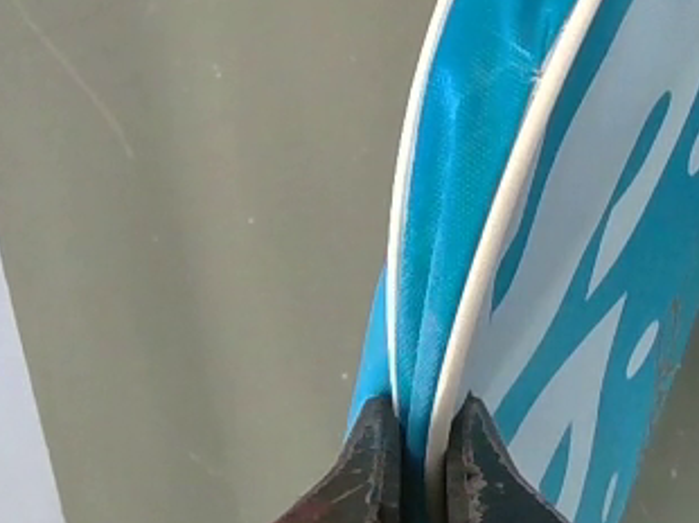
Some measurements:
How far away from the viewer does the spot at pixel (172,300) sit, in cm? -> Roughly 60.3 centimetres
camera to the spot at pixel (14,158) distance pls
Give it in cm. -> Roughly 72.4 centimetres
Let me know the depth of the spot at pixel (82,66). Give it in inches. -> Roughly 24.5 inches
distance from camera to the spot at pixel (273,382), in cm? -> Roughly 54.1 centimetres
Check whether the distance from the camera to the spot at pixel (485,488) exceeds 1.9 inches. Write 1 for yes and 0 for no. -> 1
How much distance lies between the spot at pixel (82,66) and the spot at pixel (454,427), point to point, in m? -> Roughly 0.556 metres
